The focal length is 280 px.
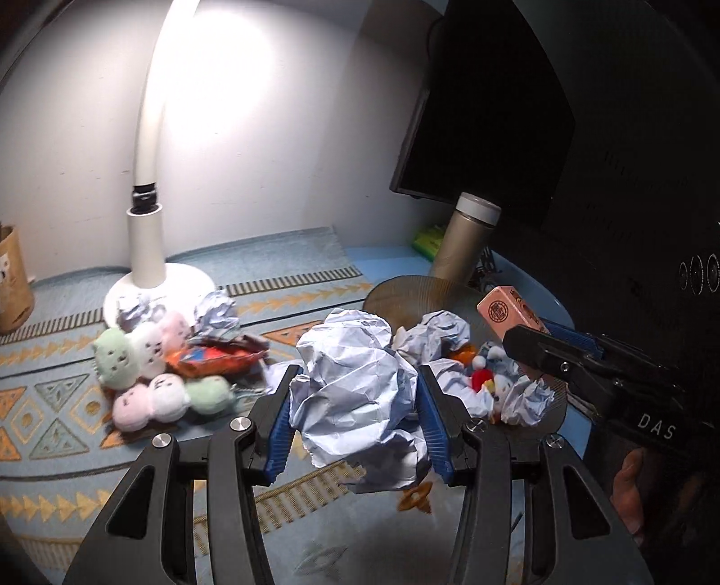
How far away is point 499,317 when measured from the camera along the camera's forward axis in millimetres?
148

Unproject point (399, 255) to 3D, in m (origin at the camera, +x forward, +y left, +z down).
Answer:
(0.622, -0.096, -0.102)

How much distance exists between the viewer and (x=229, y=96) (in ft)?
0.88

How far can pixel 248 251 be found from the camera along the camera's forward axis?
16.90 inches

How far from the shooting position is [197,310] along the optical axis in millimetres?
252

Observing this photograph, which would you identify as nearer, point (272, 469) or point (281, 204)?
point (272, 469)

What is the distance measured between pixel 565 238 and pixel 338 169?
3.164 ft

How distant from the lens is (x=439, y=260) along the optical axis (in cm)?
42.9

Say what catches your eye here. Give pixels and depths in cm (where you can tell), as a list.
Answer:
- dark monitor [486,112]: 39.1 cm
- orange wrapper [211,355]: 20.9 cm
- patterned mat [58,396]

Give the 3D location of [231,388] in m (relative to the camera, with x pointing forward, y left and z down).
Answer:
(0.211, 0.108, 0.076)

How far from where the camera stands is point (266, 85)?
287mm

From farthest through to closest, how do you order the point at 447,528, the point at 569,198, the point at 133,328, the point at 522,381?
the point at 569,198 > the point at 522,381 > the point at 133,328 > the point at 447,528

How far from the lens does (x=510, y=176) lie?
56.0 centimetres

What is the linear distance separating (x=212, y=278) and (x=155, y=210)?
13.7 cm

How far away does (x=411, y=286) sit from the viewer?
0.37 m

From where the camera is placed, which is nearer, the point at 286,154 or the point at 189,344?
the point at 189,344

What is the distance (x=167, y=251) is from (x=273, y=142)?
0.23 m

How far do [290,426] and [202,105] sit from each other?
38.9cm
